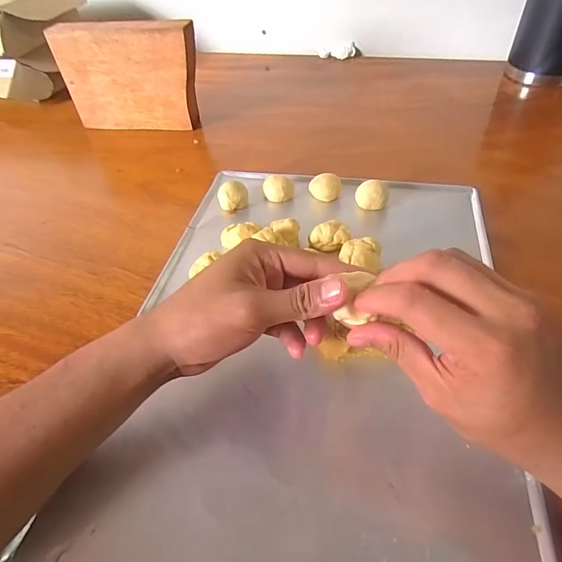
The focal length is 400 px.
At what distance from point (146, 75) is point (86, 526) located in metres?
0.58

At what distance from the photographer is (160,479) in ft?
0.90

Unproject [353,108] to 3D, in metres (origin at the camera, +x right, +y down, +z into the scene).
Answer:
(0.120, -0.284, 0.657)

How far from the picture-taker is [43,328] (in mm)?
370

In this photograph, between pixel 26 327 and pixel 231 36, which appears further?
pixel 231 36

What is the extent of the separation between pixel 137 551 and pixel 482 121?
0.67 m

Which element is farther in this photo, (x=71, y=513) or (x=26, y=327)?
(x=26, y=327)

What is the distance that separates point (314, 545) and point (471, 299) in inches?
6.85

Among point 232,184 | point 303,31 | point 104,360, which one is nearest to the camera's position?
point 104,360

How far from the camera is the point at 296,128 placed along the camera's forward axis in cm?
62.4

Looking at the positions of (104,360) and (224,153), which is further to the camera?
(224,153)

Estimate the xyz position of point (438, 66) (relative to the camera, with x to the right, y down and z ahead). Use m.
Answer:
(0.301, -0.411, 0.762)

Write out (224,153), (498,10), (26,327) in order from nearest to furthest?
(26,327) → (224,153) → (498,10)

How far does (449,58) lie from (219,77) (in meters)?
0.47

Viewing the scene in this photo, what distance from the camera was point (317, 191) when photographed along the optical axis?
48.4 centimetres

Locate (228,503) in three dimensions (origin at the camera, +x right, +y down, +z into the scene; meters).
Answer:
(-0.034, 0.146, 0.262)

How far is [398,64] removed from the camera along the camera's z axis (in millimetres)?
785

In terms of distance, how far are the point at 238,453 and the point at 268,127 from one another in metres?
0.51

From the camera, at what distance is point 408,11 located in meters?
0.76

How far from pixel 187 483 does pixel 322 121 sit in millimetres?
549

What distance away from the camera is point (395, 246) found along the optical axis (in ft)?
1.47

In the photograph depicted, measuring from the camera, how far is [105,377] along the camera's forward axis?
244 mm

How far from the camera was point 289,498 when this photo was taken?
26.3 centimetres
